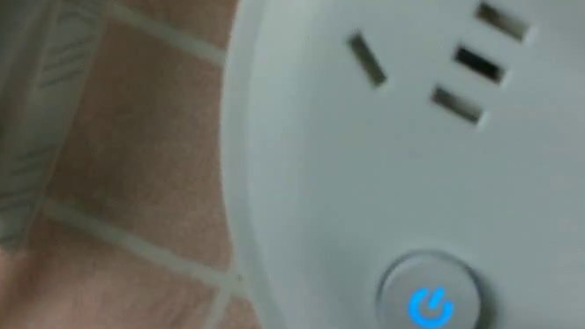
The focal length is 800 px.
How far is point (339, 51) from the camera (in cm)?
11.4
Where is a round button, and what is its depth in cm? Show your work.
Location: (428, 306)
Edge pixels: (378, 302), (480, 302)
Size in the image = 480 - 378 = 102 px
True size ≈ 1.5 cm
Distance = focal length * true size / size in the image = 800 * 1.5 / 102 = 11.8 cm
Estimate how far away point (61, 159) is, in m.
0.152
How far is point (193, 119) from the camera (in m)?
0.149
